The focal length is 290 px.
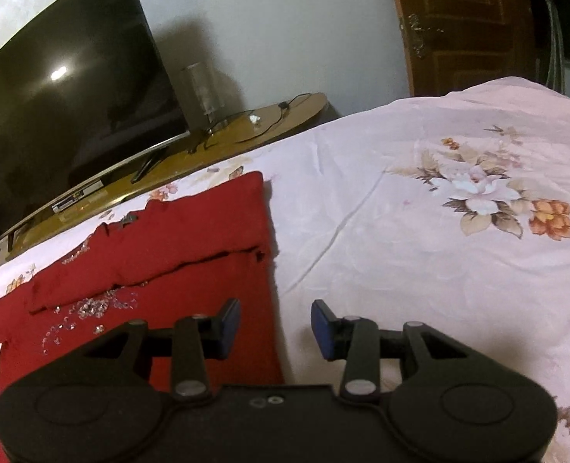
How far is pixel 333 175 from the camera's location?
1.276 feet

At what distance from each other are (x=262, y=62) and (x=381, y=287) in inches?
43.79

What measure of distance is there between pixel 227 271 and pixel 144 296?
10.5 cm

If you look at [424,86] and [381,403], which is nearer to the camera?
[381,403]

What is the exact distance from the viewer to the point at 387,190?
334mm

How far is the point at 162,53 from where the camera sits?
92.7 centimetres

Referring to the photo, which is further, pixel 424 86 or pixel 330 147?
pixel 424 86

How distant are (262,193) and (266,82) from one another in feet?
3.004

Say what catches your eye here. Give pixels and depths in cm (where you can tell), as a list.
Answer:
- floral bedsheet (420, 246): 25.4 cm
- dark red garment (191, 230): 35.8 cm
- brown wooden door (466, 33): 89.1 cm
- glass cylinder (201, 87)
- wooden stand (269, 122): 93.9 cm
- large dark television (63, 102): 70.9 cm

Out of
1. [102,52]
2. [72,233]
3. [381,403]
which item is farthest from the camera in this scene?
[102,52]

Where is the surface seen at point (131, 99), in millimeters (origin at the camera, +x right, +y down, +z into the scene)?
(-499, -438, 782)

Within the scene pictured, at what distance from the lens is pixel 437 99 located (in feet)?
1.751

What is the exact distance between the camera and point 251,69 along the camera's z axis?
1051mm

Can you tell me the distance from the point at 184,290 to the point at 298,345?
13.6cm

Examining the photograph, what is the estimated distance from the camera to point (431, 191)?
30.9 centimetres

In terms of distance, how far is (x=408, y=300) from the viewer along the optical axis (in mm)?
214

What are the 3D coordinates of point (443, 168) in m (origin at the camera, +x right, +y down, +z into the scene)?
(0.209, -0.084, 0.337)

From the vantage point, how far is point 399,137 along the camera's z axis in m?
0.428
